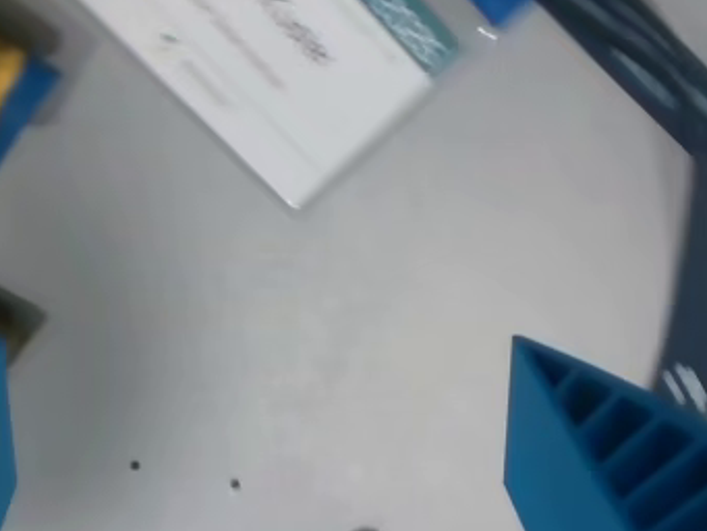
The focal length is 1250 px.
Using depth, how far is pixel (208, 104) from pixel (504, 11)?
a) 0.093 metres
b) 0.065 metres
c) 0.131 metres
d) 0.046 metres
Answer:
a
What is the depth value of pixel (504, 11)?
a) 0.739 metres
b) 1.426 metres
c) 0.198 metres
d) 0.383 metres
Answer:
d
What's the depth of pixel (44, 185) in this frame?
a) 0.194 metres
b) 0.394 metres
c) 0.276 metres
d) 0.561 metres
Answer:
b
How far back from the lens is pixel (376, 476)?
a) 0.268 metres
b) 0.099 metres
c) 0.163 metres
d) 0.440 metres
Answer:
d
